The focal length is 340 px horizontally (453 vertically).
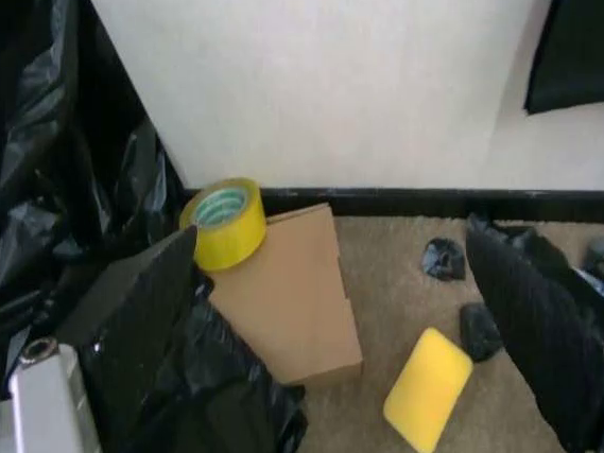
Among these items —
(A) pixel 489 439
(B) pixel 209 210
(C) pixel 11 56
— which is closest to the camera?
(C) pixel 11 56

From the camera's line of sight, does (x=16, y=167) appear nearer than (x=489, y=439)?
Yes

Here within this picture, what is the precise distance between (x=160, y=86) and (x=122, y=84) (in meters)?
0.046

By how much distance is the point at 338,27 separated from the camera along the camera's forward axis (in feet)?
1.182

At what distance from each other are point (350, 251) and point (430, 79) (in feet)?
0.759

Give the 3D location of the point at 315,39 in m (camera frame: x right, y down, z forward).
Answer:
(0.015, -0.151, 0.373)

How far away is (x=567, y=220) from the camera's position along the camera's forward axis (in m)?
0.515

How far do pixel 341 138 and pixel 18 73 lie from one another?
354 mm

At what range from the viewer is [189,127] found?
1.581 ft

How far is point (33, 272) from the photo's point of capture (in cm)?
35.9

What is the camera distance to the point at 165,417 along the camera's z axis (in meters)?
0.382

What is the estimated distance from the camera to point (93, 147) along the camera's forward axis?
411mm

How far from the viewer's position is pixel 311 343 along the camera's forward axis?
0.438 m

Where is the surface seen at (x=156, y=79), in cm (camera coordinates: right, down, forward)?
(-18.1, -13.8, 43.0)

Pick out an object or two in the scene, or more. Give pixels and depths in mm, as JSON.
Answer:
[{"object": "yellow tape roll", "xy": [223, 222], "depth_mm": 463}, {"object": "cardboard box", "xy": [289, 294], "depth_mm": 469}, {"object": "yellow sponge", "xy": [429, 389], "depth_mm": 423}]

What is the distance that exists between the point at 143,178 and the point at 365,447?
0.402m

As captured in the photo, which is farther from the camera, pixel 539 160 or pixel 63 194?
pixel 539 160

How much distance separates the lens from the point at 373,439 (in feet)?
1.415
